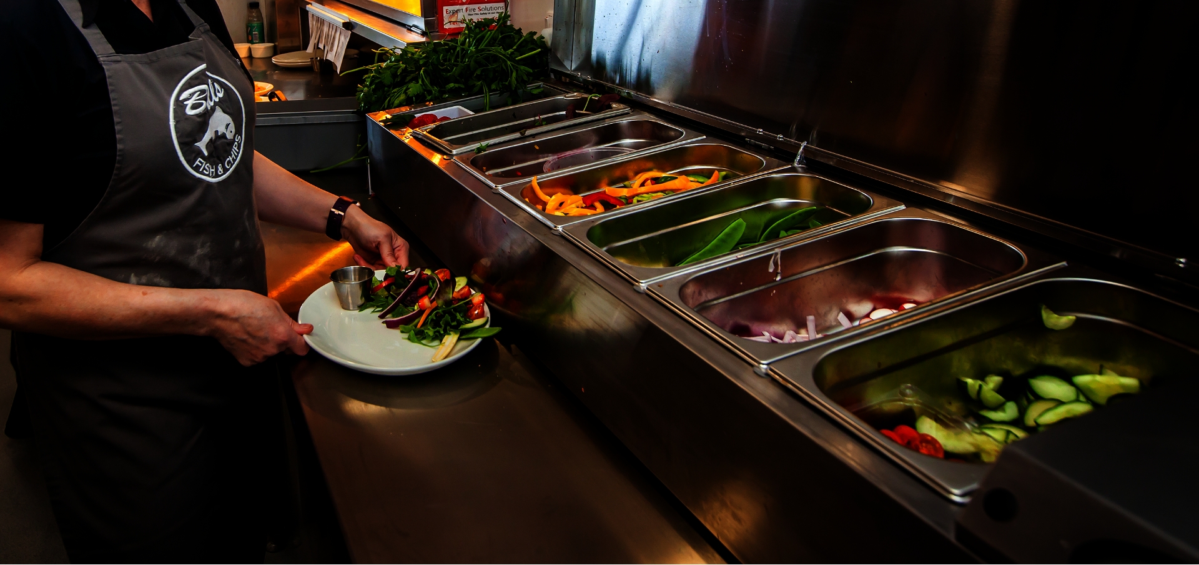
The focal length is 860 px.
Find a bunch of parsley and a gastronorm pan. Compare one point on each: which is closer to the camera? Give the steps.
Bunch of parsley: at (457, 67), depth: about 113.0 cm
Gastronorm pan: at (843, 283), depth: about 70.3 cm
Depths: 70.3 < 113.0
Answer: gastronorm pan
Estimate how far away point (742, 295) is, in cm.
66.3
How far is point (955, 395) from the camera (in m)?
0.601
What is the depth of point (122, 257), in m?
0.612
